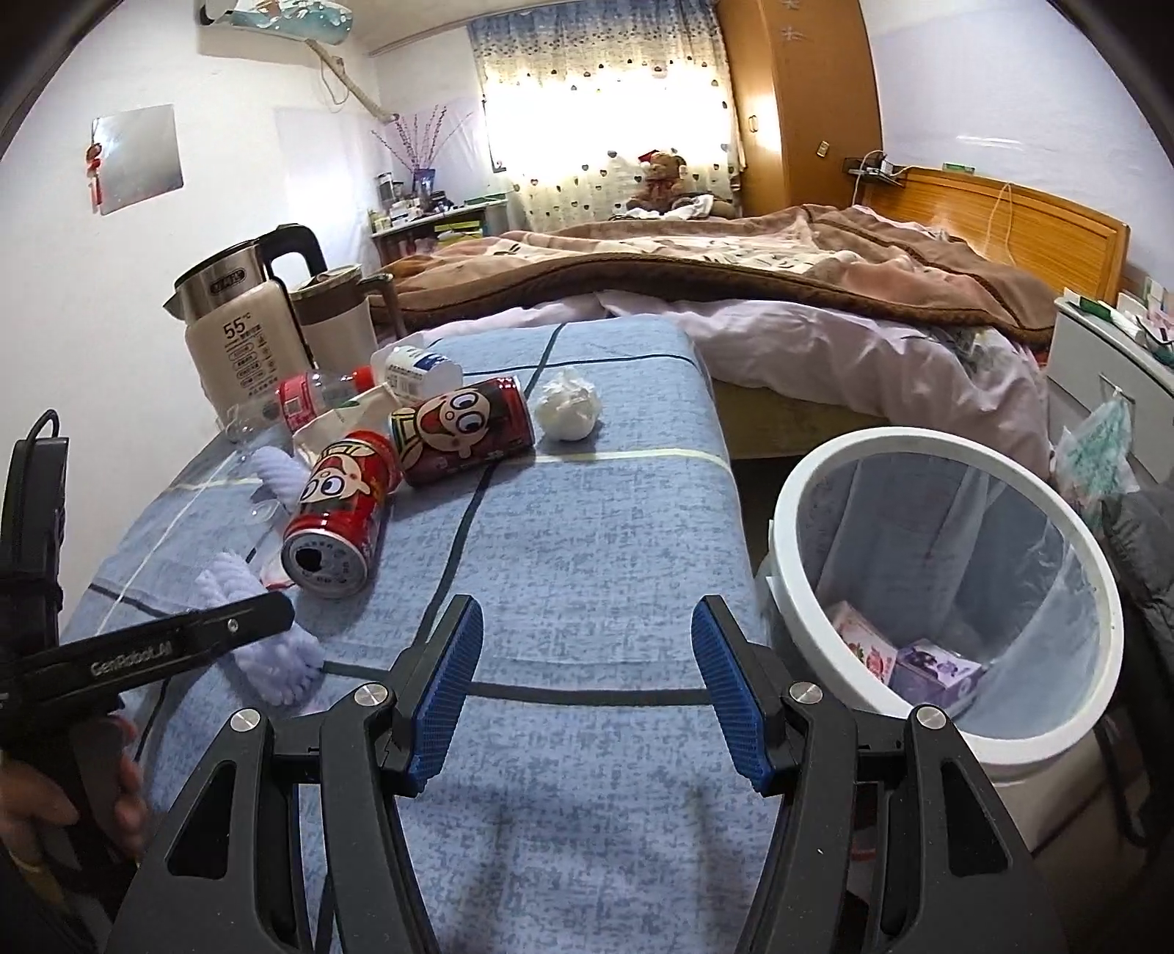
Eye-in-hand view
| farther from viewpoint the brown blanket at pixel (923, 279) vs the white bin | brown blanket |
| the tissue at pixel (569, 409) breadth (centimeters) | 4 |
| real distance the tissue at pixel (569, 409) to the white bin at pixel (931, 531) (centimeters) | 28 |
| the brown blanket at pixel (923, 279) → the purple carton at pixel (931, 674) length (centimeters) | 79 |
